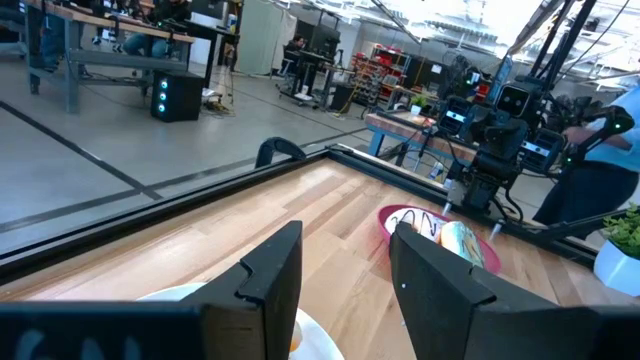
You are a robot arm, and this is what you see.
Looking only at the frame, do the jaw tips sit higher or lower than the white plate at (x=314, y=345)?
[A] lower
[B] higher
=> [B]
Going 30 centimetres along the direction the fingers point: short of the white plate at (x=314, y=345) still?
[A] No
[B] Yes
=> [A]
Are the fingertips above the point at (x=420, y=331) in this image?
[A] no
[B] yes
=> [B]
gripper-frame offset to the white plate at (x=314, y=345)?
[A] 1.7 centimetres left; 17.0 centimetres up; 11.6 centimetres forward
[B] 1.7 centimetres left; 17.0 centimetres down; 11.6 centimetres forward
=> [B]
